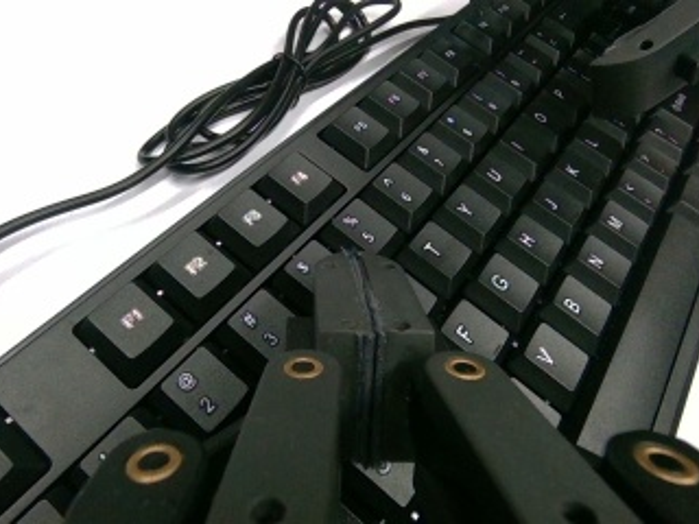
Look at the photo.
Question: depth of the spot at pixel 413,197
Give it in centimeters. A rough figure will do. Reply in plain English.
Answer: The camera is separated from the spot at pixel 413,197 by 13 centimeters.

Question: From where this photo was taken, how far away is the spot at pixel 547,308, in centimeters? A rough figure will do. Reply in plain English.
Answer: The distance between the lens and the spot at pixel 547,308 is 13 centimeters.

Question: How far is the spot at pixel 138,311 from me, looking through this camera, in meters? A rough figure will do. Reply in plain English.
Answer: The distance from the camera to the spot at pixel 138,311 is 0.10 meters.

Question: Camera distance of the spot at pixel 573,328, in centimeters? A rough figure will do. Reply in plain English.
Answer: The spot at pixel 573,328 has a depth from the camera of 13 centimeters.

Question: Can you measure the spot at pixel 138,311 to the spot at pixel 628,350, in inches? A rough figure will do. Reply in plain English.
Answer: The estimated distance from the spot at pixel 628,350 to the spot at pixel 138,311 is 5 inches.

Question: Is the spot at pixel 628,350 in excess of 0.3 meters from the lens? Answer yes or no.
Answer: No

